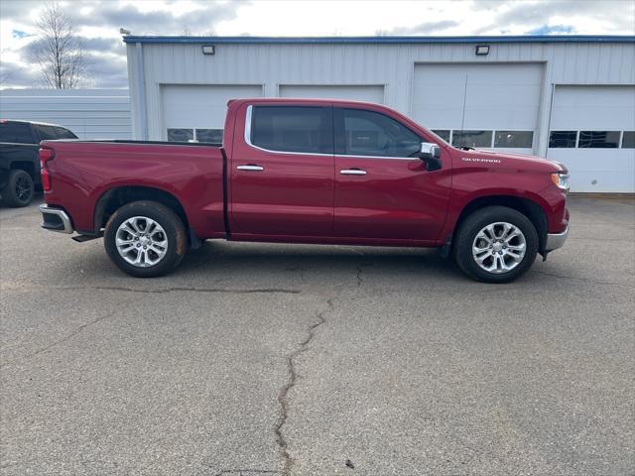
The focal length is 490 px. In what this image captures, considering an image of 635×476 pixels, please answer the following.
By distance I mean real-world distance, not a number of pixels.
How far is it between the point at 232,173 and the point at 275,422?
3.10 metres

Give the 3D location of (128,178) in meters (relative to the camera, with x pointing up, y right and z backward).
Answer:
(0.63, -2.03, -5.27)

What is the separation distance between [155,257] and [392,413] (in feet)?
11.6

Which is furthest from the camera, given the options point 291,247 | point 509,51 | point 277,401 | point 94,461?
point 509,51

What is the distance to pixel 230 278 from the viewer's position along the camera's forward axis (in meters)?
5.56

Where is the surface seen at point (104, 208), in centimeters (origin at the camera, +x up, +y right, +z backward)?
(33, -238, -550)

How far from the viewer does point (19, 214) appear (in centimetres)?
1000

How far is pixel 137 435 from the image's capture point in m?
2.64

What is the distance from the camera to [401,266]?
6.11m

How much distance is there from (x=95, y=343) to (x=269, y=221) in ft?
7.29

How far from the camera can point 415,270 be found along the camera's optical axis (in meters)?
5.94

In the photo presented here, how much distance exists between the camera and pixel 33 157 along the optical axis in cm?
1105

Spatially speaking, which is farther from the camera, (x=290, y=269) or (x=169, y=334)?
(x=290, y=269)

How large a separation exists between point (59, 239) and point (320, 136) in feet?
15.3

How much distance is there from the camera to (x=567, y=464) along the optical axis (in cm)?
245

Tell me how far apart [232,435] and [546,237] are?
164 inches

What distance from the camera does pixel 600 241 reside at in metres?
7.81

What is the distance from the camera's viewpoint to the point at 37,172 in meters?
11.4

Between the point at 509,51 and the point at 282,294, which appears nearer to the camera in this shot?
the point at 282,294

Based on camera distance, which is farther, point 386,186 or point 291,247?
point 291,247

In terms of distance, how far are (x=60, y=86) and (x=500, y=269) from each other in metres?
35.6

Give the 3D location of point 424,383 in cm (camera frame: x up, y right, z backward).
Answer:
(-96, 70, -323)

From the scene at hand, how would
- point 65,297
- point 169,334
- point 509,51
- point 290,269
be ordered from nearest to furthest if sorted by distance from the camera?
point 169,334
point 65,297
point 290,269
point 509,51
